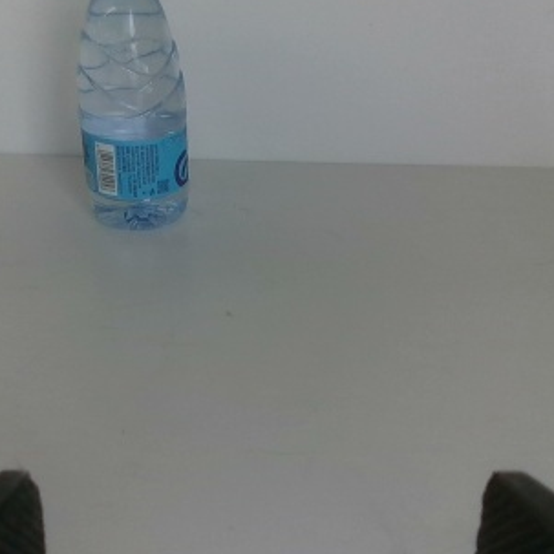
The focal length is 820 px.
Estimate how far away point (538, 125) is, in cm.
60.8
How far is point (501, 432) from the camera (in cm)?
36.4
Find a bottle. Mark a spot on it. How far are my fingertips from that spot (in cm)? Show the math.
Where the fingertips would meet: pixel (260, 532), depth ~ 11.9 cm
Bottle: pixel (130, 64), depth ~ 48.4 cm
Forward = object depth - fingertip depth = 48.4 - 11.9 = 36.5 cm
Right of the fingertips ~ -5.3 cm
Down from the fingertips ~ -17.5 cm
Total distance = sqrt(forward**2 + right**2 + down**2) = sqrt(36.5**2 + (-5.3)**2 + (-17.5)**2) = 40.8 cm
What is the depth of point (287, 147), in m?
0.634
